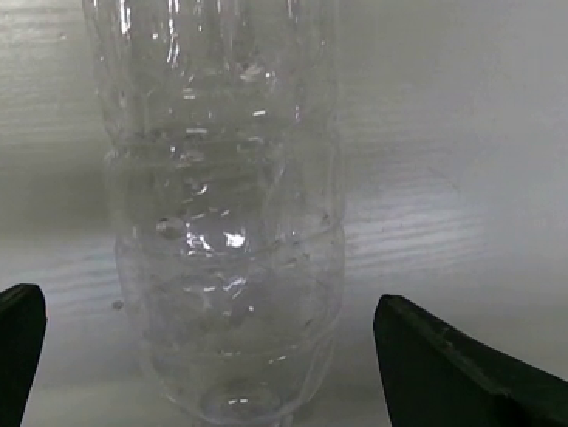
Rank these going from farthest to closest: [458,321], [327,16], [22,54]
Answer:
[458,321], [327,16], [22,54]

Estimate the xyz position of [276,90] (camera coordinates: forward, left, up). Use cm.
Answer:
(19.7, 0.3, 3.9)

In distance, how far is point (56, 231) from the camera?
0.190 meters

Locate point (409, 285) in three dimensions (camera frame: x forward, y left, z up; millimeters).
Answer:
(229, -46, -27)

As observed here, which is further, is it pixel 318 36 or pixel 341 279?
pixel 341 279

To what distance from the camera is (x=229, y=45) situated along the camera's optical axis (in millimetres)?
189

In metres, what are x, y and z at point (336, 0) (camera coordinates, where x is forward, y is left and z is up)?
(0.194, -0.016, 0.066)

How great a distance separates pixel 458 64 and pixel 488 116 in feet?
0.072

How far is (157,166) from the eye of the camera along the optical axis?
0.193 metres

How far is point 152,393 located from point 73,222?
0.070m

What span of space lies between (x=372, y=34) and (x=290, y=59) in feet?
0.092

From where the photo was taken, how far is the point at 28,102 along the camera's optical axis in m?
0.177

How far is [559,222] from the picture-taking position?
23.9 centimetres

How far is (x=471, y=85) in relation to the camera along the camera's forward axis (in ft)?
0.703

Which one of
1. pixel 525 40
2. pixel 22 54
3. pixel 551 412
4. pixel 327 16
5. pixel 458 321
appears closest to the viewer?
pixel 551 412

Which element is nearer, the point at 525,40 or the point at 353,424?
the point at 525,40

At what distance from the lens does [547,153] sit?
22.9 centimetres

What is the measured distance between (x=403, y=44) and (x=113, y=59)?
0.305 feet

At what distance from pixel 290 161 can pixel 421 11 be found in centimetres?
6.4

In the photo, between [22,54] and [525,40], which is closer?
[22,54]

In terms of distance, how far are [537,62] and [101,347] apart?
0.590 ft

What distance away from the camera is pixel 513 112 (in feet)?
0.726

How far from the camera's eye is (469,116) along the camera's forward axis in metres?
0.217
